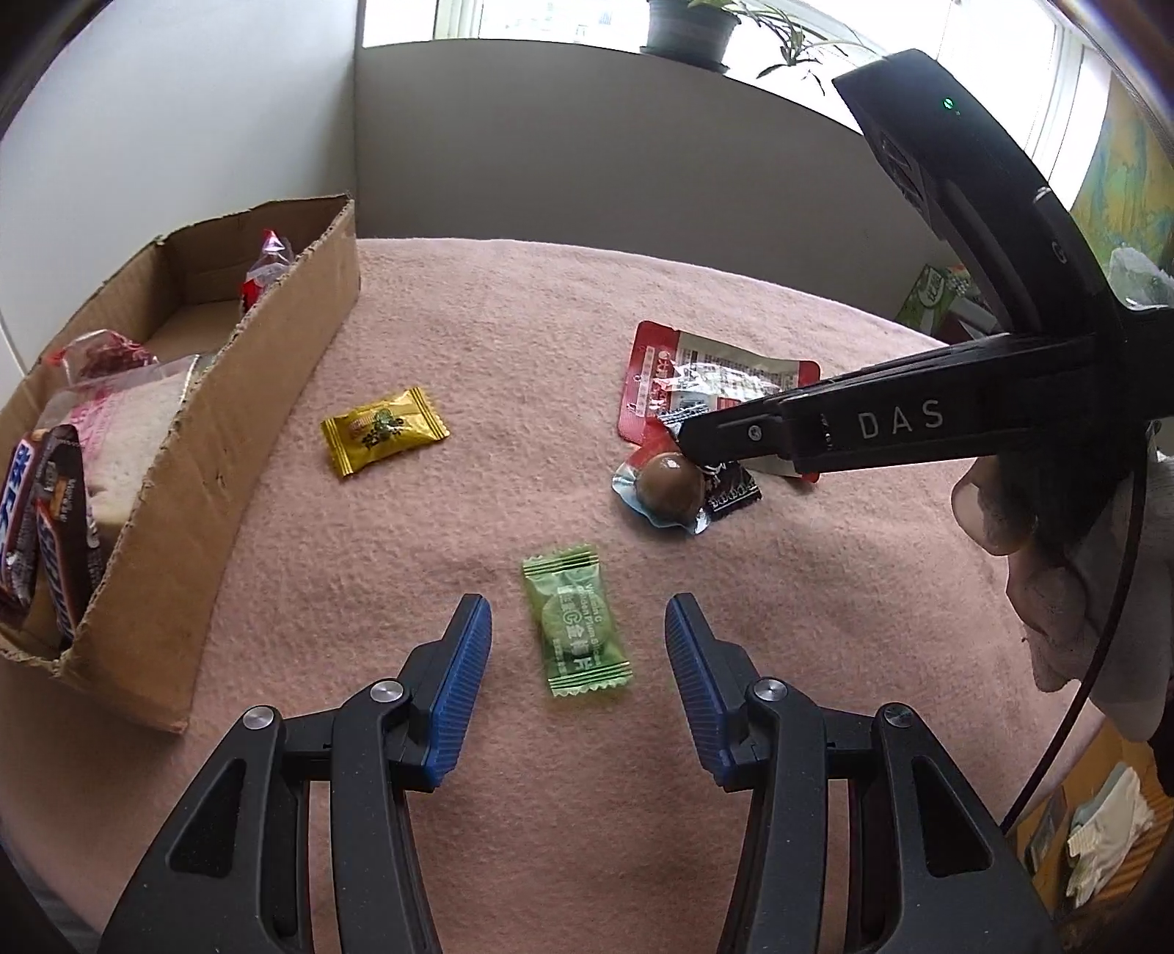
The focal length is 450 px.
In a mirror-image copy of the picture, is the yellow candy near <384, 429> farther left than the green candy near <580, 623>?
=> no
If the image is split into two equal columns numbered 0 and 1 from the left, which holds the yellow candy near <384, 429>, column 1 or column 0?
=> column 0
